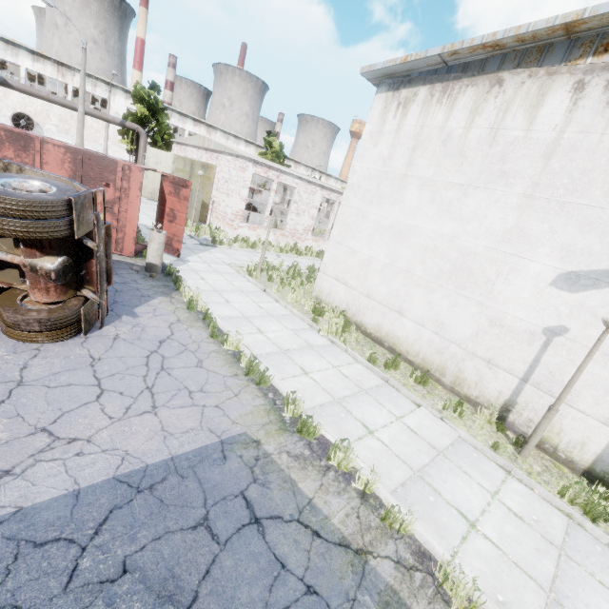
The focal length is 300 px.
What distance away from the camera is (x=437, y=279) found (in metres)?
8.75

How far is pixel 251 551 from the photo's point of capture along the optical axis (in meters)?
3.41

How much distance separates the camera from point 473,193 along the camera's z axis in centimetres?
804

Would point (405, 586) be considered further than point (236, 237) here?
No

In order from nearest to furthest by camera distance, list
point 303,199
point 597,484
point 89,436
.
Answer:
point 89,436 → point 597,484 → point 303,199

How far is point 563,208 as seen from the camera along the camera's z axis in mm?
6715

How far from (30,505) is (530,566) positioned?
630cm

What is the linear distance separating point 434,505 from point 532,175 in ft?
24.2

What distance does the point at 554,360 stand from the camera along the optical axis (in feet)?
22.5

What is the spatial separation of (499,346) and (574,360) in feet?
4.68

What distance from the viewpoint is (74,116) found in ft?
122

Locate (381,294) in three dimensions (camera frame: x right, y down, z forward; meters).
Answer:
(2.54, -0.33, 10.11)

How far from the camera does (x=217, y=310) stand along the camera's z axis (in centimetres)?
891

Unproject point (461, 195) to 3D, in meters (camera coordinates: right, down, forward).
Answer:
(4.25, -2.96, 8.27)

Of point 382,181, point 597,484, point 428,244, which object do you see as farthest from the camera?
point 382,181

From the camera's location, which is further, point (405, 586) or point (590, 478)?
point (590, 478)

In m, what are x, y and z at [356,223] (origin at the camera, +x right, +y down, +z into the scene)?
(1.84, -2.89, 10.81)

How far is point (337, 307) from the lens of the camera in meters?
11.3

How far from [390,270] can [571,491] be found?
6568 mm

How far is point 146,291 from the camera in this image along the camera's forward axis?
28.9ft

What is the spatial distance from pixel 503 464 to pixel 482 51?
9.65 meters

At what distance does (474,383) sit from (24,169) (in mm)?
10791

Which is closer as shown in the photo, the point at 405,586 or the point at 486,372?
the point at 405,586
